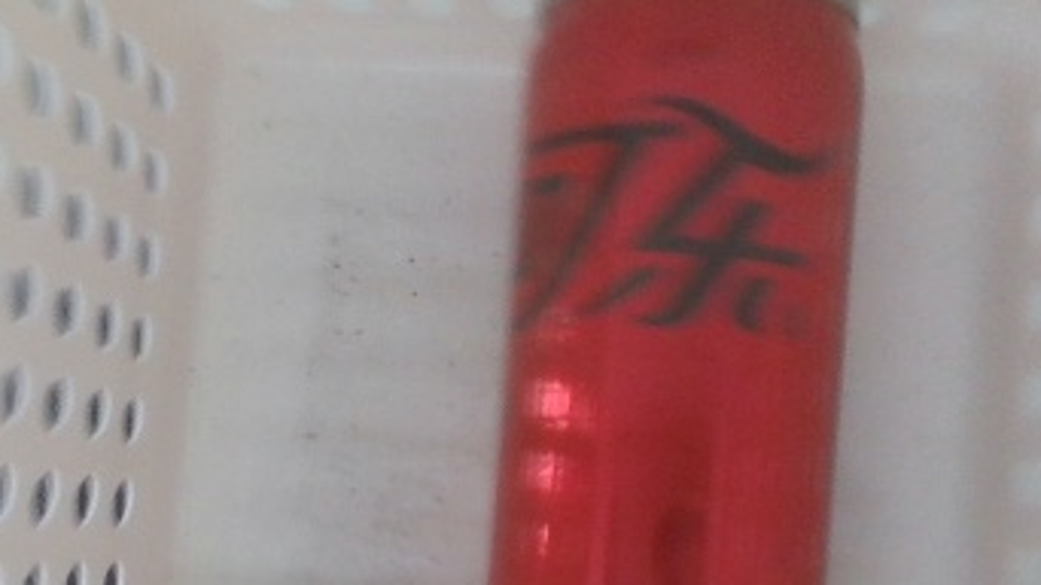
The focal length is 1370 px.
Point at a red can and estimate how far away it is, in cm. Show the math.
Location: (698, 77)
Endpoints: (507, 396), (832, 423)
Apparent size = √((832 − 507)² + (423 − 396)²) = 326 px
Real size ≈ 5.2 cm
Distance = focal length × real size / apparent size = 1370 × 5.2 / 326 = 21.9 cm
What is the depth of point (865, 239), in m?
0.250
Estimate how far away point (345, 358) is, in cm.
26.0
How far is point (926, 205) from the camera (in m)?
0.249
